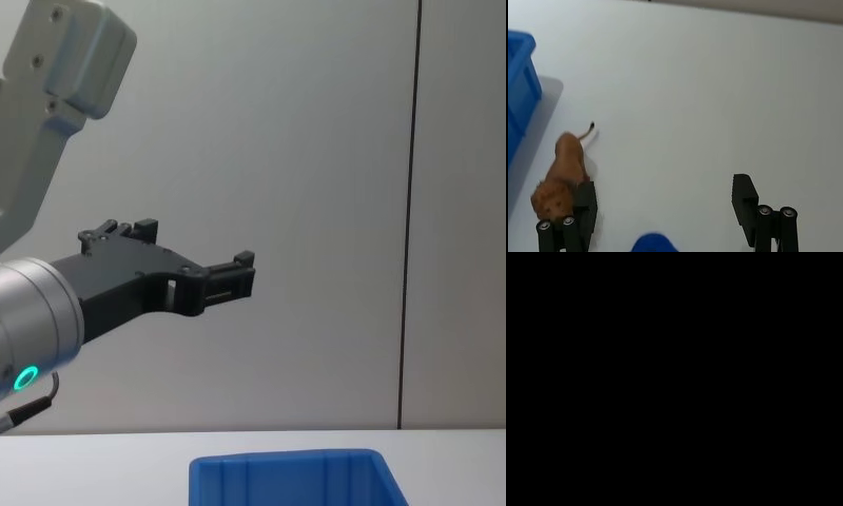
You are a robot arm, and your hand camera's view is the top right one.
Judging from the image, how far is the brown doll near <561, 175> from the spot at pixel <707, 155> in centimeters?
about 14 cm

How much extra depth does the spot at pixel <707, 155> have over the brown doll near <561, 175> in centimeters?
about 9 cm

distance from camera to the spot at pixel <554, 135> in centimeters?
about 32 cm

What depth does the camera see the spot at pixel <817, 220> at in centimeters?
about 28 cm

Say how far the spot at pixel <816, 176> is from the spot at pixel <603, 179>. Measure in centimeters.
about 19 cm

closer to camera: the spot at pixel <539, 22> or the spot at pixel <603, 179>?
the spot at pixel <603, 179>

